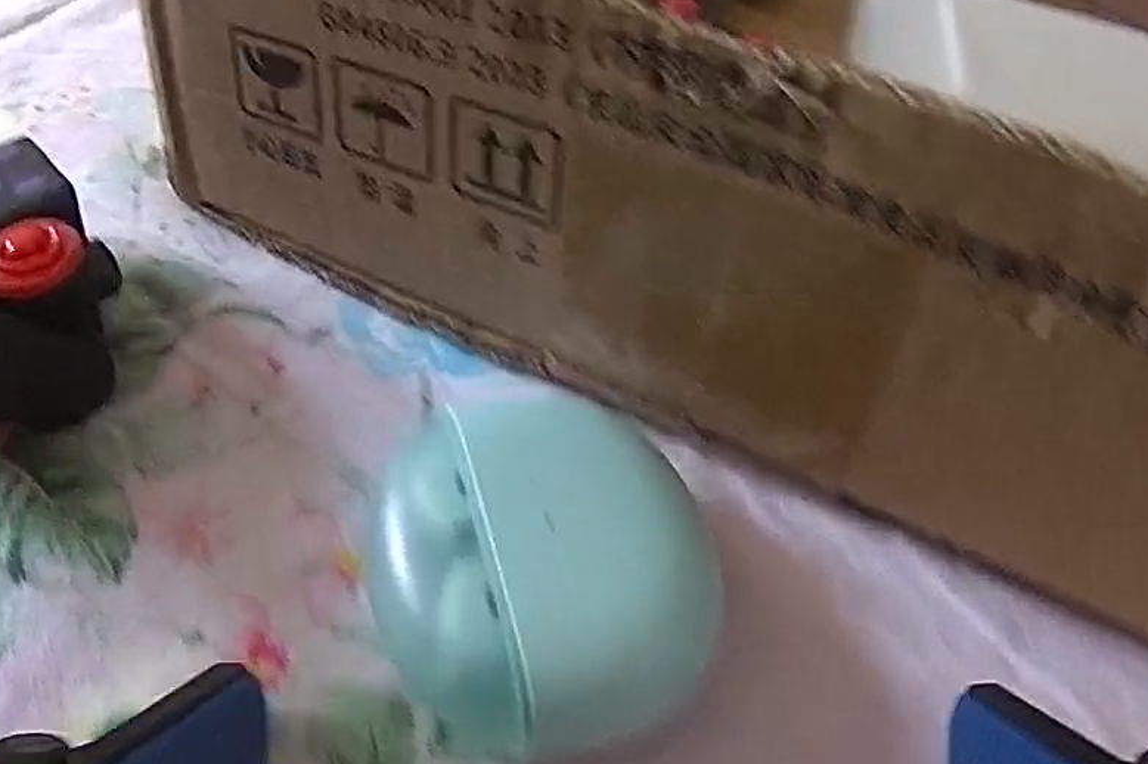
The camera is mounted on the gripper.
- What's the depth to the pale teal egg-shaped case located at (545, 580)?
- The camera sees the pale teal egg-shaped case located at (545, 580) at a depth of 0.149 m.
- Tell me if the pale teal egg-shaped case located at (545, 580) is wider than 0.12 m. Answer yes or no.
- no
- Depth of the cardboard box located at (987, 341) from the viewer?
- The picture puts the cardboard box located at (987, 341) at a depth of 0.148 m.
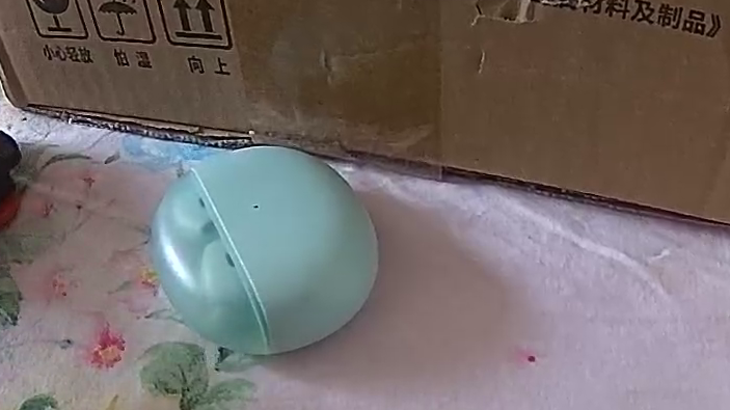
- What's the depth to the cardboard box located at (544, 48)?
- The camera sees the cardboard box located at (544, 48) at a depth of 0.169 m.
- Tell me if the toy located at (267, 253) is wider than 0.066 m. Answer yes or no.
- no
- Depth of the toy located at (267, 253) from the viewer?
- The picture puts the toy located at (267, 253) at a depth of 0.164 m.
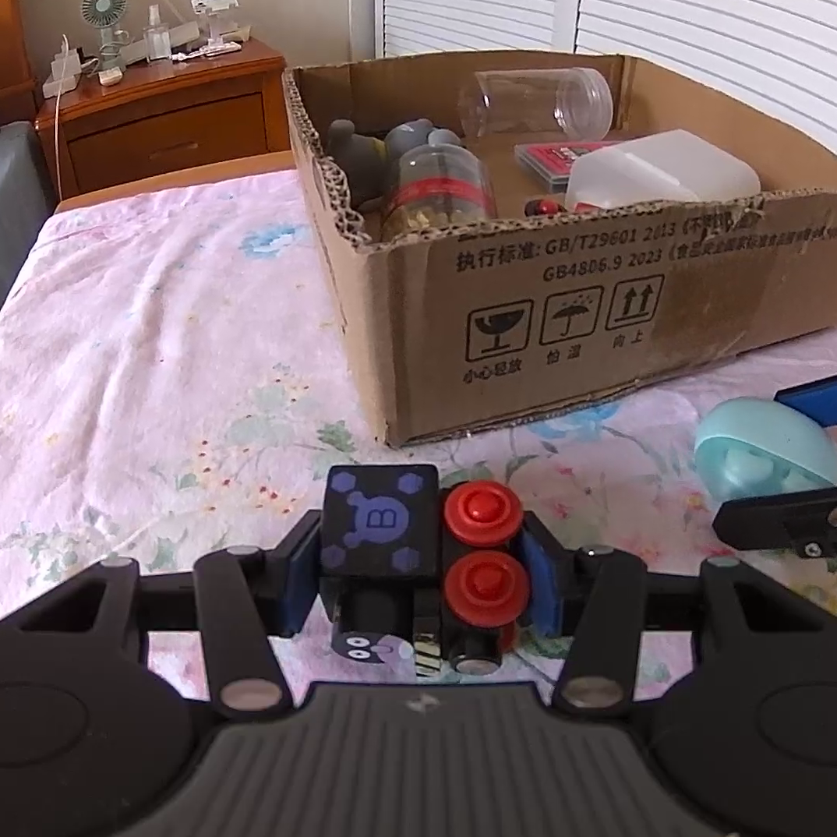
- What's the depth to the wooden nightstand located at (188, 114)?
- The camera sees the wooden nightstand located at (188, 114) at a depth of 0.910 m.
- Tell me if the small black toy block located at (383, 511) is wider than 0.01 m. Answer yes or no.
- yes
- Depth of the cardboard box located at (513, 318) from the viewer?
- The picture puts the cardboard box located at (513, 318) at a depth of 0.164 m.
